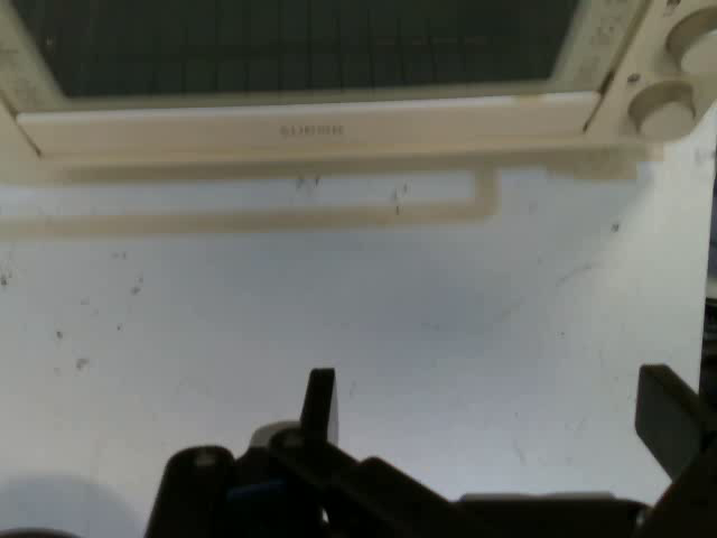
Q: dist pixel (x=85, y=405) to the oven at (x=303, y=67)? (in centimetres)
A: Close to 25.6 cm.
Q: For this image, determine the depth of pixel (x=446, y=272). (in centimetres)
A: Around 48.5 cm.
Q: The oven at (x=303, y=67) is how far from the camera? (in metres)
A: The camera is 0.419 m from the oven at (x=303, y=67).
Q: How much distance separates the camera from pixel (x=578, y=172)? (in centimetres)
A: About 52.3 cm.
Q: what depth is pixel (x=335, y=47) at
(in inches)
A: Its depth is about 16.0 in.
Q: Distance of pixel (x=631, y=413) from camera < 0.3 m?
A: No
